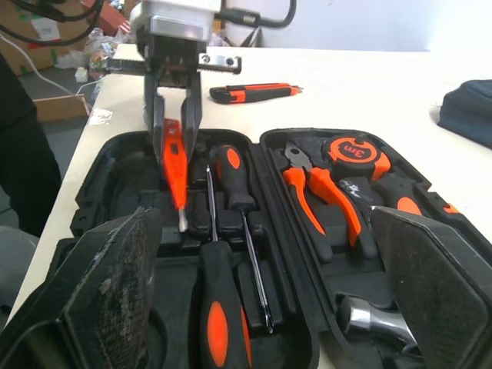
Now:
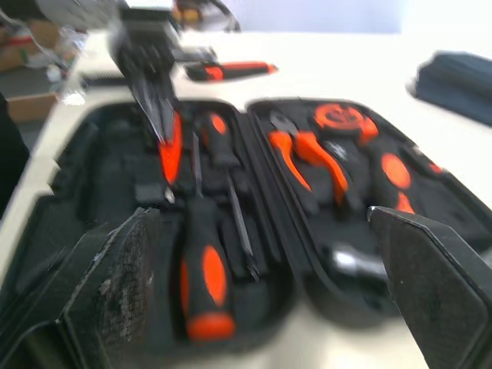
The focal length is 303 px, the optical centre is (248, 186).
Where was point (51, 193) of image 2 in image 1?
[72, 233]
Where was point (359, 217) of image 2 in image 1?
[373, 266]
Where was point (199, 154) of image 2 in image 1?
[213, 189]
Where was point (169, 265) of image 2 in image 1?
[186, 314]
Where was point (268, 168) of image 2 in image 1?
[283, 208]
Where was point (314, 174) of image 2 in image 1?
[328, 214]
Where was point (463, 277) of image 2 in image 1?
on the gripper
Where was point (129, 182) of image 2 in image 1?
hidden
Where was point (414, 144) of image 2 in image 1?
[428, 183]
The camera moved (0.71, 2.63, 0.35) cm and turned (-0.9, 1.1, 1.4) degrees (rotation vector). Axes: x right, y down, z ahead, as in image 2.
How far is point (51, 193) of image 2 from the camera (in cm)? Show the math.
In image 1: (72, 233)
Lens distortion: small
Corrected for the turn = (72, 233) rotated by (0.9, -1.1, -1.4) degrees = (66, 233)
Shift in y = 233 - 193 = 40 px
Pixels from centre = 233 - 186 = 47 px
Depth = (focal length · move down - pixels from centre · move ahead) / shift = (303 · 2.63 - 47 · 0.35) / 40 = (796.89 - 16.45) / 40 = 780.44 / 40 = 19.5 cm
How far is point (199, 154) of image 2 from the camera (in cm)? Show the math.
In image 1: (213, 189)
Lens distortion: small
Corrected for the turn = (213, 189) rotated by (0.9, -1.1, -1.4) degrees = (207, 185)
Shift in y = 185 - 154 = 31 px
Pixels from centre = 185 - 186 = -1 px
Depth = (focal length · move down - pixels from centre · move ahead) / shift = (303 · 2.63 - (-1) · 0.35) / 31 = (796.89 - (-0.35)) / 31 = 797.24 / 31 = 25.7 cm
